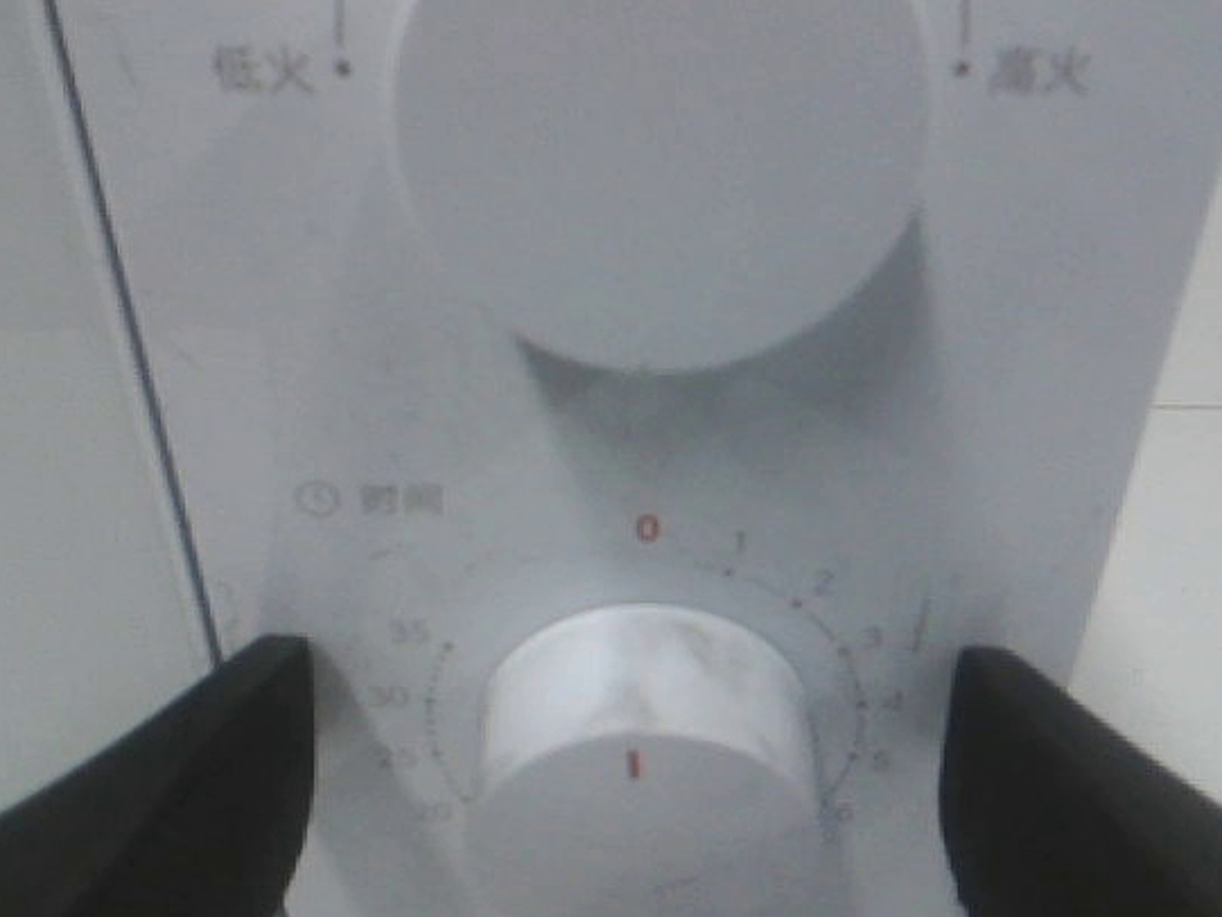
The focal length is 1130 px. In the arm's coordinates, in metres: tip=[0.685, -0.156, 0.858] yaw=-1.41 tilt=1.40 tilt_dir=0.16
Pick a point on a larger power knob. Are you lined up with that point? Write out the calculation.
Larger power knob: pixel (662, 132)
Spot straight below the gripper: (642, 723)
Gap right in the picture ≈ 0.000 m
Gap up in the picture ≈ -0.012 m (as if seen from straight overhead; perspective puts the point's pixel above the landing spot)
Picture right, in the arm's axes = (cos(yaw), sin(yaw)) = (cos(-1.41), sin(-1.41)) = (0.160, -0.987)
Picture up, in the arm's axes = (-sin(yaw), cos(yaw)) = (0.987, 0.160)
Move = gap right · picture right + gap up · picture up = 0.000 · (0.160, -0.987) + (-0.012) · (0.987, 0.160) = (-0.012, -0.002) m
Goal = tip + move = (0.685, -0.156) + (-0.012, -0.002) = (0.673, -0.158) m
Distance to move = √((-0.012)² + (-0.002)²) = 0.012 m
Lined up (within 0.02 m)? 0.012 < 0.02, so yes
